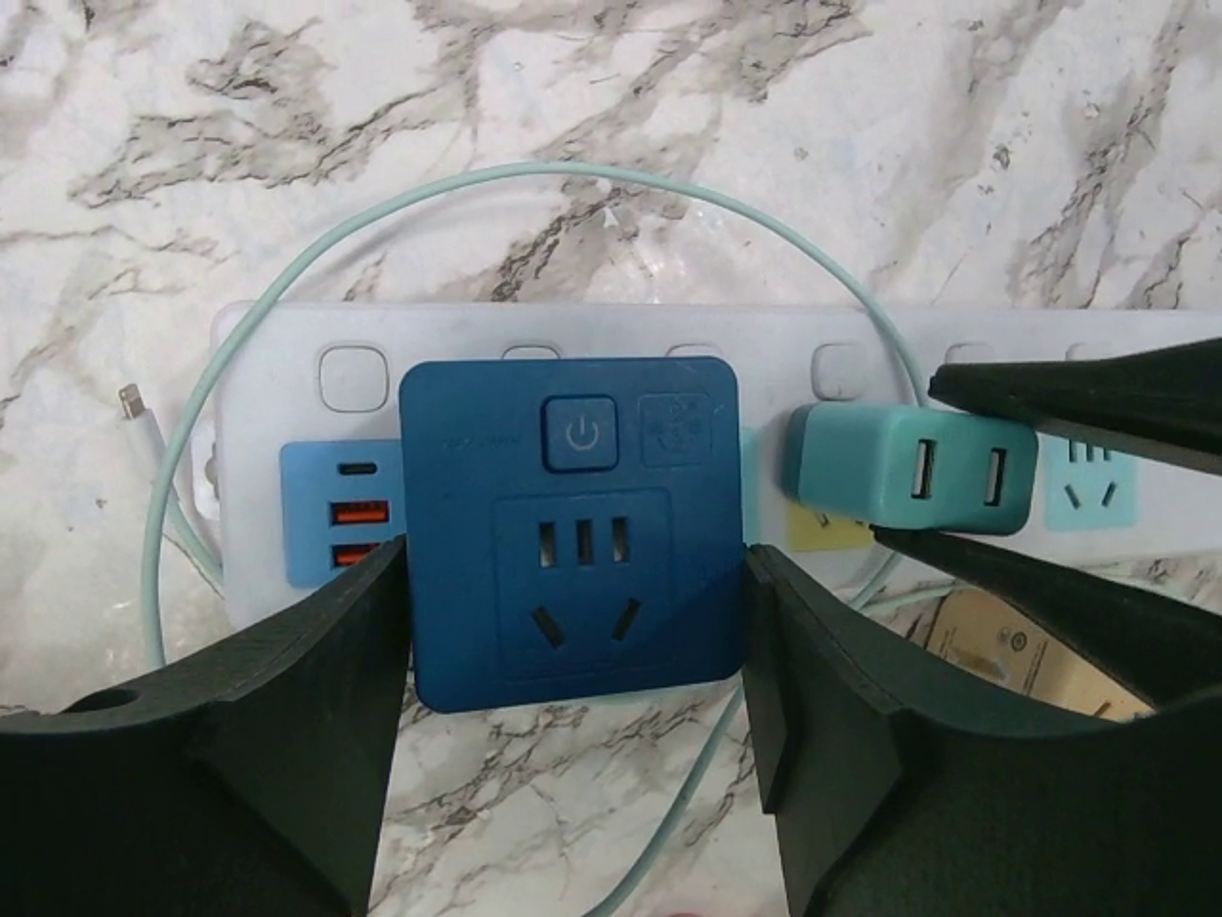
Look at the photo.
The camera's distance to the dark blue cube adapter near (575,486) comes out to 127 millimetres.
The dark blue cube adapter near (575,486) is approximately 58 millimetres in width.
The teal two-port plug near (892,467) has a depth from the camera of 154 millimetres.
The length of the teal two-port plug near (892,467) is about 58 millimetres.
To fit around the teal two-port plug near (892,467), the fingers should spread 25 millimetres.
